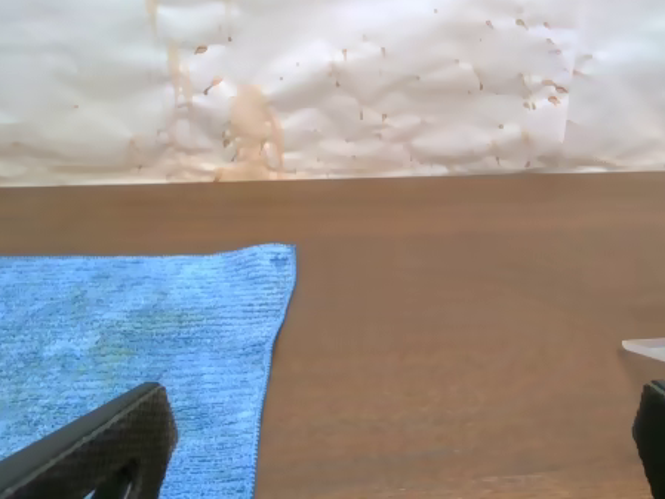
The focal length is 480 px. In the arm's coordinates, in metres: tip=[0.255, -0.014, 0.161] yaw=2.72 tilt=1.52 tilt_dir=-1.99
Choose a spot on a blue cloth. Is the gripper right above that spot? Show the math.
Blue cloth: at (92, 359)
Spot straight below the gripper: below the picture
Error right in the picture ≈ -0.221 m
Error up in the picture ≈ 0.168 m
Picture right, in the arm's axes = (cos(yaw), sin(yaw)) = (cos(2.72), sin(2.72)) = (-0.912, 0.409)
Picture up, in the arm's axes = (-sin(yaw), cos(yaw)) = (-0.409, -0.912)
Move = error right × picture right + error up × picture up = -0.221 × (-0.912, 0.409) + 0.168 × (-0.409, -0.912) = (0.133, -0.244) m
Goal = tip + move = (0.255, -0.014) + (0.133, -0.244) = (0.388, -0.258) m
Distance to move = √(0.133² + (-0.244)²) = 0.278 m
Lined up (within 0.02 m)? 0.278 ≥ 0.02, so no
